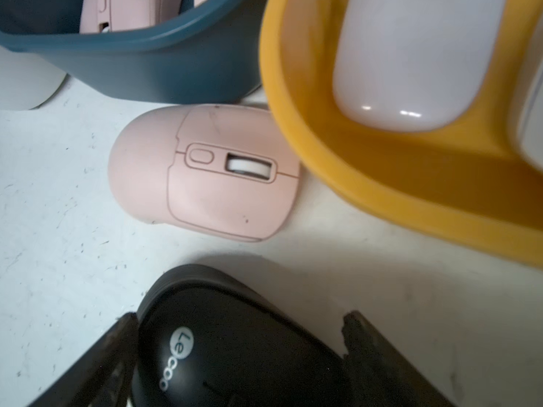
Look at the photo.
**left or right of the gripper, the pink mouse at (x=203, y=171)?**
left

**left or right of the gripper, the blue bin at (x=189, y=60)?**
left

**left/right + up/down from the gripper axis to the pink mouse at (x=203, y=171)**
left by 0.6 in, up by 1.9 in

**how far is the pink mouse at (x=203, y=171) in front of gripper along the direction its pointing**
1.2 in

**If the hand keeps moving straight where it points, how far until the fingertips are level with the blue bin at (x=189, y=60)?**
1.8 in

